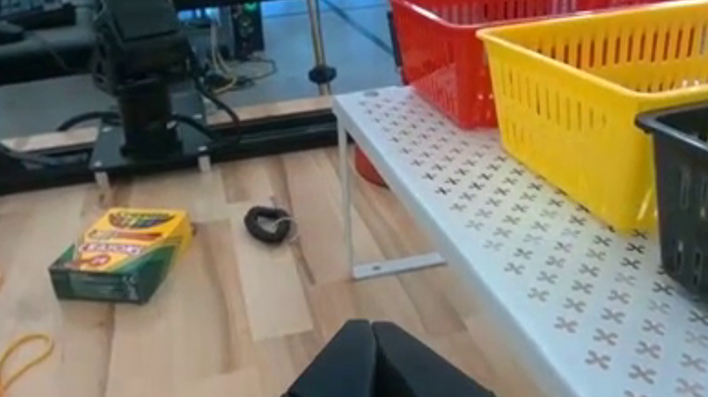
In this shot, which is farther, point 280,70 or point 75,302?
point 280,70

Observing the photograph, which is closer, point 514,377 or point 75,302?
point 514,377

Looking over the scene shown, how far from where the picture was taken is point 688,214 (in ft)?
0.566

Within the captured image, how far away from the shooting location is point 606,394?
153mm

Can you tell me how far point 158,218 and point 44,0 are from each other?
0.879 meters

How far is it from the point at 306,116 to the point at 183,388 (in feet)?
1.435

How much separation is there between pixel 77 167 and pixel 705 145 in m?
0.595

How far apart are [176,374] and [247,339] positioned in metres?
0.052

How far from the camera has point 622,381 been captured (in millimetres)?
158

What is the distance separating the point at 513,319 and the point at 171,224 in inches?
13.92

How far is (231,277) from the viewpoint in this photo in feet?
1.478

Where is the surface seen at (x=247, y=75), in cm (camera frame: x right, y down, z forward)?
(-57.6, -65.6, 322.3)

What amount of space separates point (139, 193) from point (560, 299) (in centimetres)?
49.2

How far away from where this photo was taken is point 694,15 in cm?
30.6

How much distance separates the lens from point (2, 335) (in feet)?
1.295

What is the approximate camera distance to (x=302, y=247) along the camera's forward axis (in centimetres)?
48.6

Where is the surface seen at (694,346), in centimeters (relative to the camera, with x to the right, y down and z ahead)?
(9.5, 4.2, 16.8)

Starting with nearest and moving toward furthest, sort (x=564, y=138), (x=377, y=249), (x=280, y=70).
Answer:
(x=564, y=138)
(x=377, y=249)
(x=280, y=70)

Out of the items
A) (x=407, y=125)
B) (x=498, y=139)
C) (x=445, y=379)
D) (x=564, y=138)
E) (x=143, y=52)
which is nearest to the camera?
(x=445, y=379)

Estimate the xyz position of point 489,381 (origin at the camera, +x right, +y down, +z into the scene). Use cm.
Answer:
(7.9, 10.8, 34.5)

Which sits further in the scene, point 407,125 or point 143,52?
point 143,52

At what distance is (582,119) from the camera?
0.719 ft

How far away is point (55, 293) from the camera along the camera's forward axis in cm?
43.2
